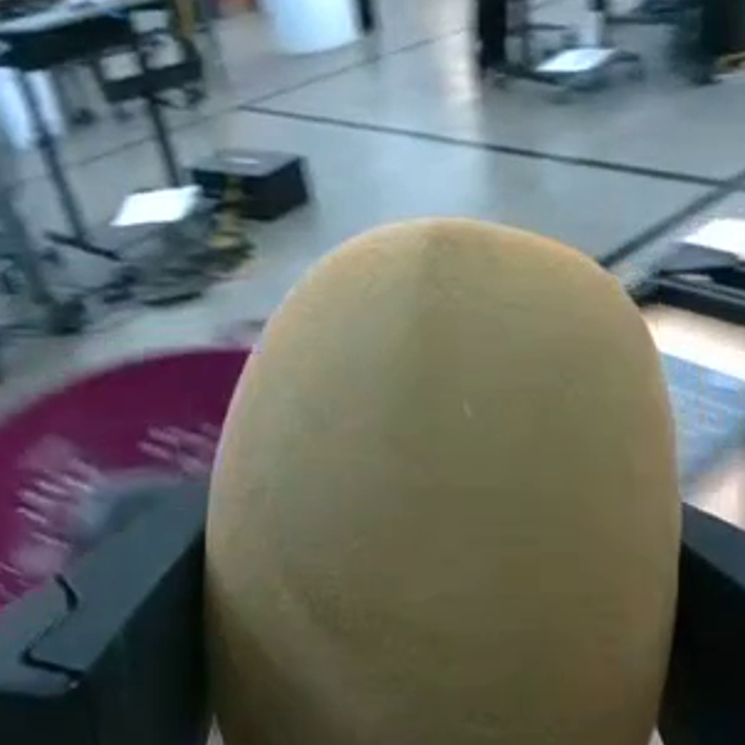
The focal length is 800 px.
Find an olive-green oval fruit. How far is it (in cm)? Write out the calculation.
Pixel: (444, 545)
Edge pixels: (211, 514), (679, 514)
Apparent span = 679 - 211 = 468 px
Real span ≈ 4.8 cm
Depth = focal length · real span / apparent span = 800 · 4.8 / 468 = 8.2 cm
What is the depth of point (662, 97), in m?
3.99
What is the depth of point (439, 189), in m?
3.48
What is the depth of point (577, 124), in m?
3.90
